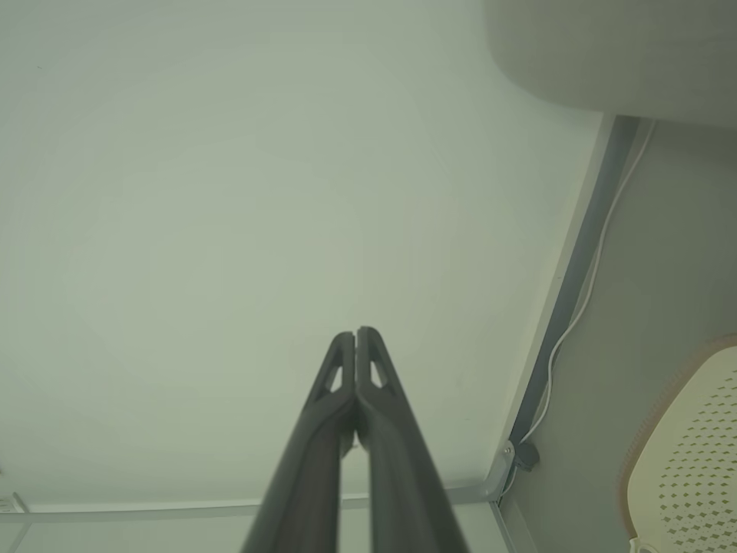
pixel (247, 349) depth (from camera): 29 inches
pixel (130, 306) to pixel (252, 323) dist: 9 inches
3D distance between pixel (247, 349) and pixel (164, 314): 7 inches
